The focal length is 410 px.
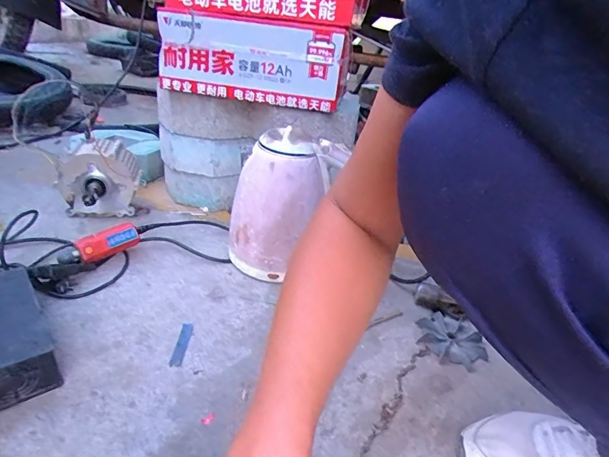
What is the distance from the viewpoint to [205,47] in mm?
674

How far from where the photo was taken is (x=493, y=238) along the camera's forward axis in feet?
0.58

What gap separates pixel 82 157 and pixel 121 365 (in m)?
0.38

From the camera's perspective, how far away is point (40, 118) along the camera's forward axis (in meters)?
1.04

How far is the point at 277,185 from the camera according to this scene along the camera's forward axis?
574mm

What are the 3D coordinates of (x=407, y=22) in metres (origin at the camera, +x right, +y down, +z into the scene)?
(0.056, -0.113, 0.226)

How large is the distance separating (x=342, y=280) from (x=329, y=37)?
47.2 cm

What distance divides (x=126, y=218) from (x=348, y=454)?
1.857ft

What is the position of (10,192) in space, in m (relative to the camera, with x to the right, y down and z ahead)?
(-0.553, -0.067, 0.755)

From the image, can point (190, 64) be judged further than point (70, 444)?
Yes

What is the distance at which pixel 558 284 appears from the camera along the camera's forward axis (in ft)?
0.54

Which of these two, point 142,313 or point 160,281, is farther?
point 160,281

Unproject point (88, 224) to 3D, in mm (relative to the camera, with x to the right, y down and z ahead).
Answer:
(-384, -7, 717)

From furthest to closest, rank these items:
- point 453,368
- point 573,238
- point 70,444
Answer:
point 453,368, point 70,444, point 573,238

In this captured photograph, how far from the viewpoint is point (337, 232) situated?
1.088ft

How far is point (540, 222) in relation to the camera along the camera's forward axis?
16.3cm

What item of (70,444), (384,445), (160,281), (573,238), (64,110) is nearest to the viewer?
(573,238)

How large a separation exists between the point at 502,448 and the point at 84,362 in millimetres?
451

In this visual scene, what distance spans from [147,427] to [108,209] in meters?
0.44

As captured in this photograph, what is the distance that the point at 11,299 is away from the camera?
45.5 centimetres

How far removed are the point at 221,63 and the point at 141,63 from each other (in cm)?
117.1

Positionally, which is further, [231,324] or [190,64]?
[190,64]

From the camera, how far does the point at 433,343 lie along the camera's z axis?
55.7 cm
